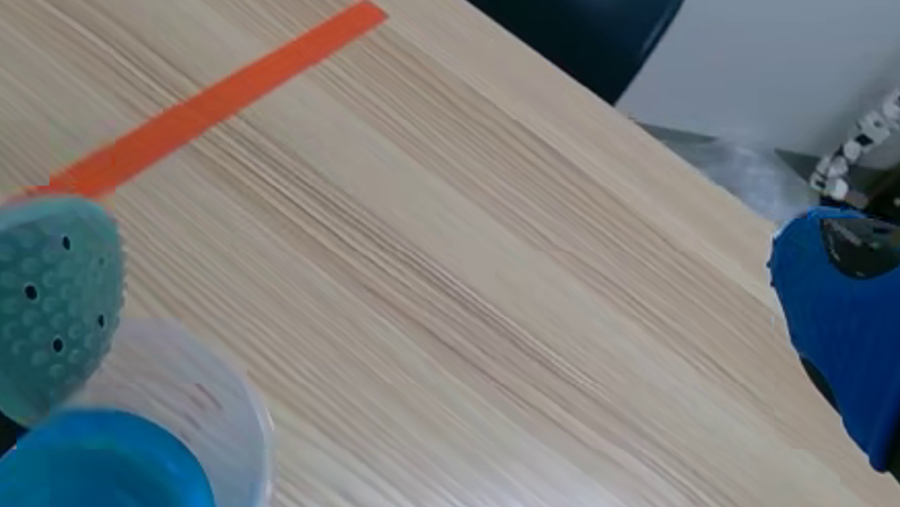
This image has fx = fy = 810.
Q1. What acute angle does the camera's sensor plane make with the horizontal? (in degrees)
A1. 42 deg.

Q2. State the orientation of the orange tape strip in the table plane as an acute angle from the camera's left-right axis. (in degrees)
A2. 56 deg.

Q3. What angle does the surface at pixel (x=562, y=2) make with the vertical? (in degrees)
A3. 15 deg.

